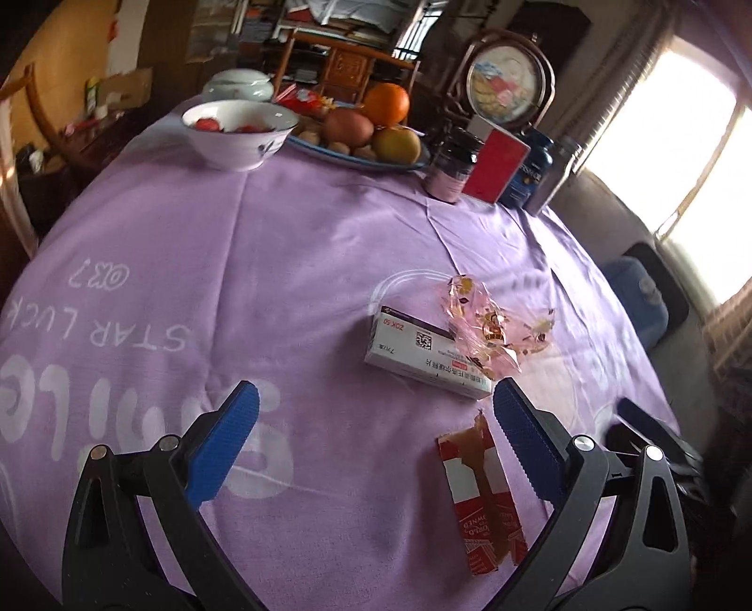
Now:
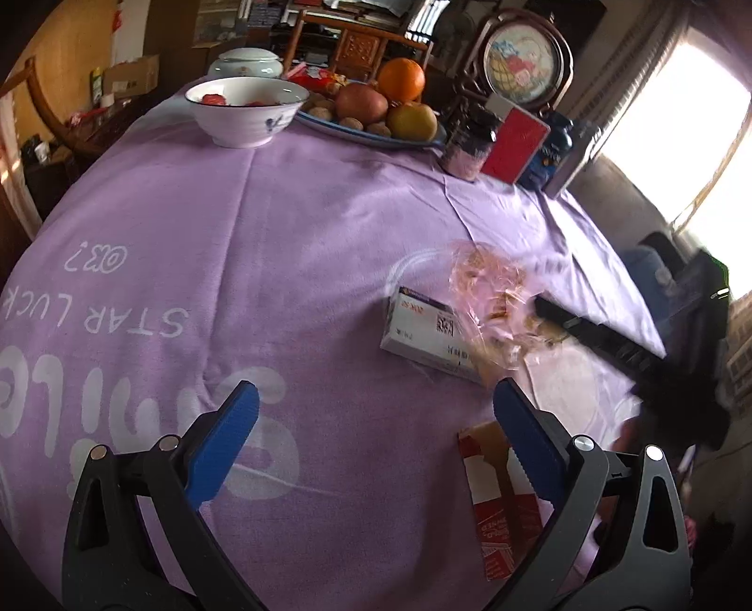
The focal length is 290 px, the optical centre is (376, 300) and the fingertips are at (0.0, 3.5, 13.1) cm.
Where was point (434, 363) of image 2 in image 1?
[414, 375]
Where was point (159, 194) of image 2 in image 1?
[158, 216]
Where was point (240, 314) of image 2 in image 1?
[237, 330]
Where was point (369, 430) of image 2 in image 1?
[355, 435]
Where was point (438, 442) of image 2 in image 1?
[419, 446]
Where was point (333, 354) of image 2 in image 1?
[322, 368]
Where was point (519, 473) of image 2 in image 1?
[497, 474]
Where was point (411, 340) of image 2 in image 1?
[392, 354]
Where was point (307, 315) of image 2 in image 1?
[297, 332]
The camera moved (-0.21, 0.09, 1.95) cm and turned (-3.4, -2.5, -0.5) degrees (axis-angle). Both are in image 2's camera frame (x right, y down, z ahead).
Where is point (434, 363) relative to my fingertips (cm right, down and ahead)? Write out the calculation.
Same point in image 1: (414, 375)
Lens distortion: small
With the camera's turn undone = (414, 375) rotated by (3.4, 2.5, 0.5) degrees = (426, 358)
Shift in x = 426 - 434 = -8 px, too small to triangulate
Depth: about 18.4 cm
Right of the camera: about 3.8 cm
Down from the camera: about 4.1 cm
Offset = (right, down, depth) - fingertips = (3.8, 4.1, 18.4) - (0.0, 3.5, 13.1) = (3.8, 0.6, 5.3) cm
Is that point where the fingertips would close? no
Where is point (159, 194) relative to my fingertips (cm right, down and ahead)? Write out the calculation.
Same point in image 1: (158, 216)
Lens distortion: too large to triangulate
Depth: about 19.9 cm
Right of the camera: about -20.1 cm
Down from the camera: about -9.8 cm
Offset = (right, down, depth) - fingertips = (-20.1, -9.8, 19.9) - (0.0, 3.5, 13.1) = (-20.1, -13.3, 6.8) cm
Is that point where the fingertips would close? no
